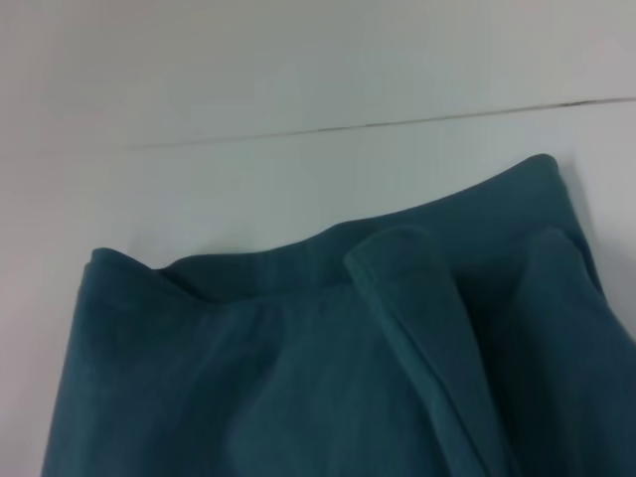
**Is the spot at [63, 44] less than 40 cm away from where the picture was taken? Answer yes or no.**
no

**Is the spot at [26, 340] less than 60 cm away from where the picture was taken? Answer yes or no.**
yes

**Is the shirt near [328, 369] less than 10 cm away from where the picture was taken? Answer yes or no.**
no

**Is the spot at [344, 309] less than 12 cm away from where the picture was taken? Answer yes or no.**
no

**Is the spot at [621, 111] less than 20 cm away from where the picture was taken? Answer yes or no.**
no

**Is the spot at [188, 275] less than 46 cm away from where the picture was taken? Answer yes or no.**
yes

